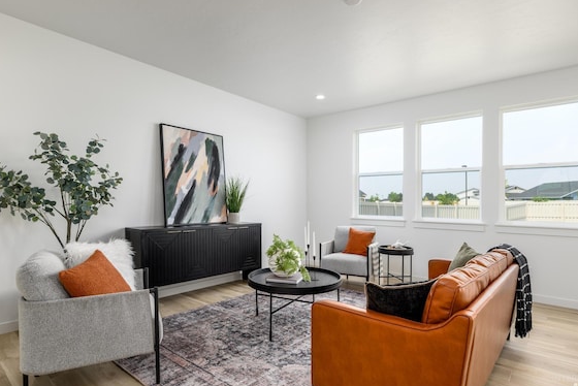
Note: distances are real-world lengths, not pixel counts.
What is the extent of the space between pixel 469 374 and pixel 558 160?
3.69m

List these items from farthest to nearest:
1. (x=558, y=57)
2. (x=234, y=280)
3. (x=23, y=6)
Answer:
(x=234, y=280) > (x=558, y=57) > (x=23, y=6)

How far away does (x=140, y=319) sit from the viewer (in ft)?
6.88

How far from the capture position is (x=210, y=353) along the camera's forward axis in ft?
8.52

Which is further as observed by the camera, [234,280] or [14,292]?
[234,280]

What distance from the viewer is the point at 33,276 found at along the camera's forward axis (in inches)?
78.1

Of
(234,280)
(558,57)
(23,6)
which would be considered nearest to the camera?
(23,6)

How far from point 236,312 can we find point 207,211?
1.49 metres

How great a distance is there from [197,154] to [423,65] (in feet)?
9.74

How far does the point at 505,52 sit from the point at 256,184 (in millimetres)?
3609

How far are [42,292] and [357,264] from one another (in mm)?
3255

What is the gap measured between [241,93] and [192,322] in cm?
319

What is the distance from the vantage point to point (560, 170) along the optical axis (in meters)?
3.91

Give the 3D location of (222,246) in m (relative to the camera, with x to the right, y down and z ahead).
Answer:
(-0.85, 0.68, 4.26)

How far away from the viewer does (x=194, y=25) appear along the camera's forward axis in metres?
2.97

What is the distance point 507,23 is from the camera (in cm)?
282

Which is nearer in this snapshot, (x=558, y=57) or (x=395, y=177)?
(x=558, y=57)

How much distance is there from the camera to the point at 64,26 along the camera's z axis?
3088 millimetres

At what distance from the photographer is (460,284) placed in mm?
1531

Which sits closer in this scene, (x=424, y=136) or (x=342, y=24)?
(x=342, y=24)

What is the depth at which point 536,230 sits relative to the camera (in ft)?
13.0

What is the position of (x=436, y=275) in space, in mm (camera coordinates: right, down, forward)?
(1452, 808, 3246)

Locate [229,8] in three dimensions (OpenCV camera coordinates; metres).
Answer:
(-0.48, -1.50, 2.70)
